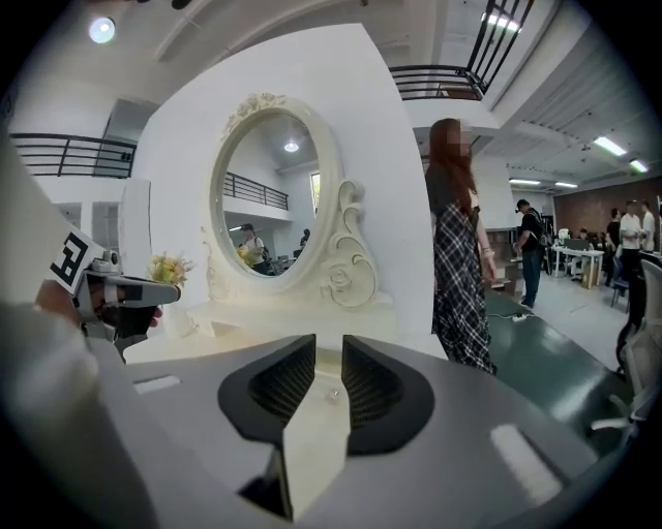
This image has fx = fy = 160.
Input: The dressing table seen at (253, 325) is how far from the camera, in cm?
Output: 38.3cm
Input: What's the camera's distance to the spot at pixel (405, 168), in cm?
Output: 33.7cm
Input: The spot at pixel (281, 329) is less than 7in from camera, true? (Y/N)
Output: N
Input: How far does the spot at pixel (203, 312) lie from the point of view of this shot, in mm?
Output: 481mm
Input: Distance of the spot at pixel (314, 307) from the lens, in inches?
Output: 17.3in
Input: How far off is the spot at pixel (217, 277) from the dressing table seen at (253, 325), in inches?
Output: 12.6in
